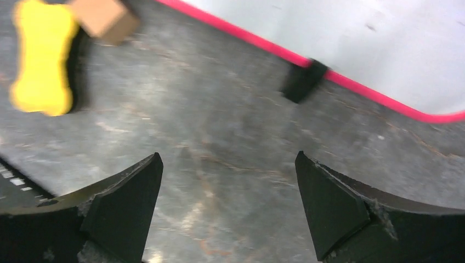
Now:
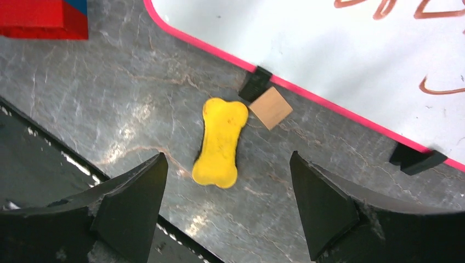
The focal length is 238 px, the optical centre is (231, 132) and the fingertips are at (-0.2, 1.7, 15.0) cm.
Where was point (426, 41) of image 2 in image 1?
out of view
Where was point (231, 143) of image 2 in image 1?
[56, 57]
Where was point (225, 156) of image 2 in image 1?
[51, 75]
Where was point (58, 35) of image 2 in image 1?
out of view
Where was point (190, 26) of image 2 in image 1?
out of view
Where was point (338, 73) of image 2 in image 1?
out of view
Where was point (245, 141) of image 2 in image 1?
[92, 63]
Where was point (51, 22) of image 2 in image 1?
out of view
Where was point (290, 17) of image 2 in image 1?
out of view
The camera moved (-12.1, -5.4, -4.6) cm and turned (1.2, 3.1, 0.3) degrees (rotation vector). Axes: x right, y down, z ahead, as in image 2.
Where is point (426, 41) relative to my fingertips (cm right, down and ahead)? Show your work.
In image 1: out of view, so can't triangulate
Depth by eye ≈ 14.0 cm
Right of the camera = (x - centre x) · depth / focal length = (426 - 231) · 14.0 / 238 = 11.5 cm
Down from the camera = (y - centre y) · depth / focal length = (41 - 132) · 14.0 / 238 = -5.4 cm
From the fingertips = (right, down, depth) - fingertips = (11.5, -5.4, 14.0) - (-0.2, 1.7, 15.0) = (11.7, -7.1, -1.0) cm
Is that point where the fingertips would close? no
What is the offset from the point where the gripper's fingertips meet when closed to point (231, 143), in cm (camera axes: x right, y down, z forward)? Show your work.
In image 1: (56, 57)
Lens distortion: small
With the camera's turn undone = (56, 57) rotated by (-1.2, -3.1, -0.3) degrees = (36, 60)
Disparity in x = 36 - 231 = -195 px
Pixels from centre = 36 - 231 = -195 px
Depth = (focal length · move right - pixels from centre · move ahead) / disparity = (238 · (-12.1) - (-195) · (-4.6)) / (-195) = (-2879.8 - 897) / (-195) = -3776.8 / (-195) = 19.4 cm
Right of the camera = (x - centre x) · depth / focal length = (231 - 231) · 19.4 / 238 = 0.0 cm
Down from the camera = (y - centre y) · depth / focal length = (143 - 132) · 19.4 / 238 = 0.9 cm
From the fingertips = (right, down, depth) - fingertips = (0.0, 0.9, 19.4) - (-0.2, 1.7, 15.0) = (0.2, -0.8, 4.4) cm
Is that point where the fingertips would close? no
